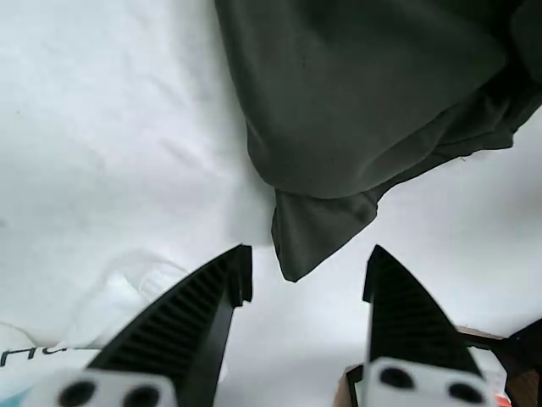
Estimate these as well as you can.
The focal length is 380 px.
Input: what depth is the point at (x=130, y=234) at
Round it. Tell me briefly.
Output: Along the camera's viewing axis, the point at (x=130, y=234) is 20 centimeters out.
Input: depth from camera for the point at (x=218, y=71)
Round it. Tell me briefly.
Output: Relative to the camera, the point at (x=218, y=71) sits at a depth of 16 centimeters.
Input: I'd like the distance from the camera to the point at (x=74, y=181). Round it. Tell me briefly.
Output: The range from the camera to the point at (x=74, y=181) is 18 centimeters.
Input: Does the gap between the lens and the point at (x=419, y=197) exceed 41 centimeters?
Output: no
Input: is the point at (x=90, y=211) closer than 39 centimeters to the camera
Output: yes
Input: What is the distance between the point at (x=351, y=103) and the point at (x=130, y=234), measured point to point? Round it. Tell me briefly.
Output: Measured in 3D, the distance from the point at (x=351, y=103) to the point at (x=130, y=234) is 13 centimeters.
